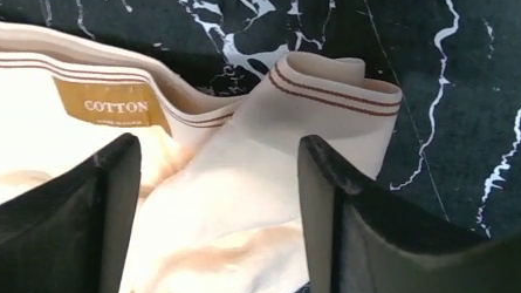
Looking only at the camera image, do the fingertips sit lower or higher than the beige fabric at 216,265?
In the camera image, the fingertips appear higher than the beige fabric at 216,265.
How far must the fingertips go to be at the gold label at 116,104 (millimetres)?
The gold label at 116,104 is 82 millimetres away.
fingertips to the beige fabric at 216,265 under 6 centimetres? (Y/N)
N
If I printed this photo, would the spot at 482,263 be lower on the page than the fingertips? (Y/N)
Y.
